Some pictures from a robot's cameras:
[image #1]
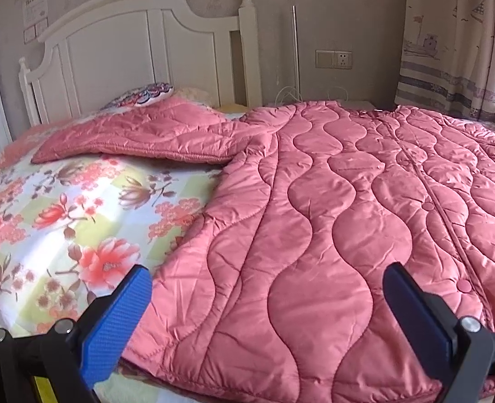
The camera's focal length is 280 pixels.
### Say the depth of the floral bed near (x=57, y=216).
It's roughly 32.2 centimeters from the lens.

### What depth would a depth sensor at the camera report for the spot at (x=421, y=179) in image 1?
I'd estimate 29.7 centimeters.

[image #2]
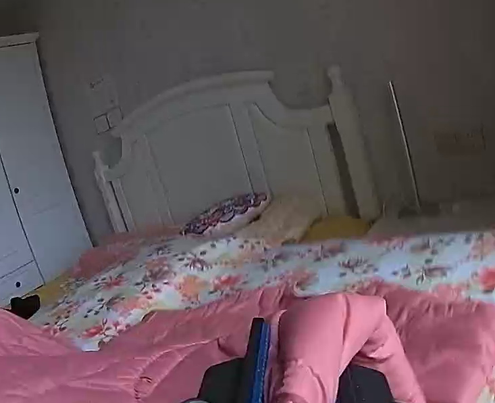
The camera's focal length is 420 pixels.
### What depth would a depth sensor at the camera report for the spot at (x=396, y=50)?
The camera is 134.5 centimeters from the spot at (x=396, y=50).

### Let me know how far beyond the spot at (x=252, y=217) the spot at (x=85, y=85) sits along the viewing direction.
77.8 centimeters farther.

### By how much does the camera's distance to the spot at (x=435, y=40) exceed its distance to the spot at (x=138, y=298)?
The spot at (x=435, y=40) is 41.7 centimeters farther back.

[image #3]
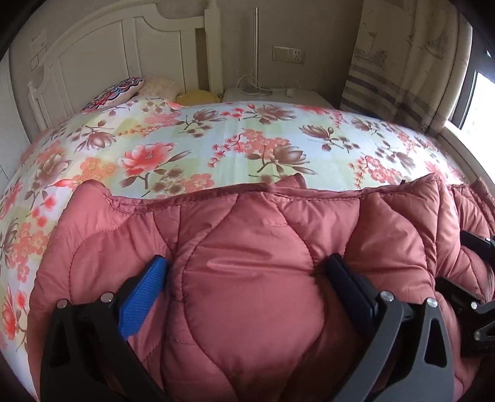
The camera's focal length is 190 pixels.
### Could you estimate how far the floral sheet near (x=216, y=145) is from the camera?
Looks like 25.0 centimeters.

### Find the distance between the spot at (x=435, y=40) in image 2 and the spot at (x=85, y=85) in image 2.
195.2 centimeters or so.

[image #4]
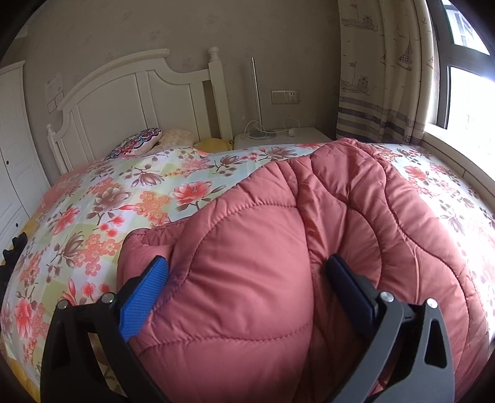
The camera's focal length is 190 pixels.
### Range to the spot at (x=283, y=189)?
It's roughly 14.2 centimeters from the lens.

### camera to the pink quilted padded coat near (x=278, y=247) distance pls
Approximately 11.0 centimeters.

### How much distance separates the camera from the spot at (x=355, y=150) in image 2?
About 151.0 centimeters from the camera.

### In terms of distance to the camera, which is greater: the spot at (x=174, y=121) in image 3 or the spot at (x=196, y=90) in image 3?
Probably the spot at (x=196, y=90) in image 3.

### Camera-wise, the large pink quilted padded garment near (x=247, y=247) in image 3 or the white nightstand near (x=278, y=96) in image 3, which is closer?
The nearer one is the large pink quilted padded garment.

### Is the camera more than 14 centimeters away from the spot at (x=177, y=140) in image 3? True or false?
True.

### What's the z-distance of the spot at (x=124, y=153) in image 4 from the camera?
Maybe 75.1 centimeters.

